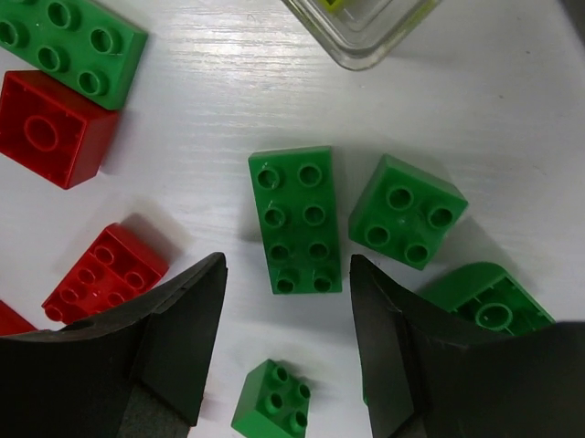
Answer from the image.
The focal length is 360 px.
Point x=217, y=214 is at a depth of 16 cm.
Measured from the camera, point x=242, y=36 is 13 cm away.
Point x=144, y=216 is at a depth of 16 cm.
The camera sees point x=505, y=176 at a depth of 14 cm.
